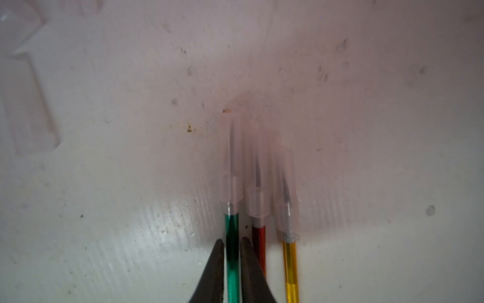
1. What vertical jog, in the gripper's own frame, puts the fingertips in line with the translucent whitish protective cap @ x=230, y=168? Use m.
It's 0.038 meters up in the gripper's frame.
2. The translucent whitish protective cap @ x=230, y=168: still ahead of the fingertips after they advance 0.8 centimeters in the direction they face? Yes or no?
Yes
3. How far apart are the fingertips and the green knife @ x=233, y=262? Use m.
0.007 meters away.
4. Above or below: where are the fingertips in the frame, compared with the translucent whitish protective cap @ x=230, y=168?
The fingertips appear below the translucent whitish protective cap @ x=230, y=168 in the frame.
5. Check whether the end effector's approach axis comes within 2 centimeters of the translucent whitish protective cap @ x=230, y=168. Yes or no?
No
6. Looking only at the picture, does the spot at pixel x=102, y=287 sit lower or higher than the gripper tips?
In the picture, the spot at pixel x=102, y=287 appears lower than the gripper tips.
